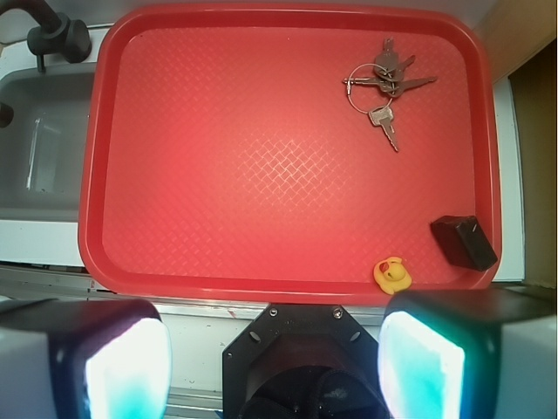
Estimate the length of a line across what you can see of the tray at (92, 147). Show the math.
Actual span ≈ 41.5 cm
Edge pixels: (86, 148), (497, 159)
Span in pixels = √((497 - 86)² + (159 - 148)²) = 411 px
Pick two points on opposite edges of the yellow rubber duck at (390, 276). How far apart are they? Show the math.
Actual span ≈ 2.9 cm
Edge pixels: (377, 283), (405, 269)
Span in pixels = √((405 - 377)² + (283 - 269)²) = 31 px
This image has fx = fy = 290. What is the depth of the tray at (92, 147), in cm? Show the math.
Distance from the camera = focal length × actual span / span in pixels = 290 × 41.5 / 411 = 29.3 cm
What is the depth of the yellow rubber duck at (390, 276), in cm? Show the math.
Distance from the camera = focal length × actual span / span in pixels = 290 × 2.9 / 31 = 27.1 cm
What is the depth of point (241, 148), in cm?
29.5
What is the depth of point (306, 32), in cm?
30.3
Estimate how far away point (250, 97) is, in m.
0.30
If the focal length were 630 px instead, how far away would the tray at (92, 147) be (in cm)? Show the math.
Distance from the camera = focal length × actual span / span in pixels = 630 × 41.5 / 411 = 63.6 cm
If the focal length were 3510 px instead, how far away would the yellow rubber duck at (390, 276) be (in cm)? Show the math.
Distance from the camera = focal length × actual span / span in pixels = 3510 × 2.9 / 31 = 328.4 cm
